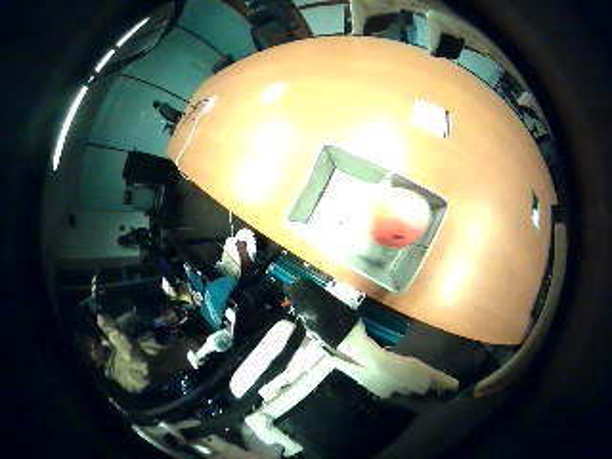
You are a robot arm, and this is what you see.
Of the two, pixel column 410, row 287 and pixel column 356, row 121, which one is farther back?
Pixel column 356, row 121

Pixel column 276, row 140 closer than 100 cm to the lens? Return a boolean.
True

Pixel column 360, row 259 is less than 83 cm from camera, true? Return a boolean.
True

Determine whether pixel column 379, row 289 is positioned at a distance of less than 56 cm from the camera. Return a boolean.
True

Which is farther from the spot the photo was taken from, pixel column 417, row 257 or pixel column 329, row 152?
Pixel column 329, row 152

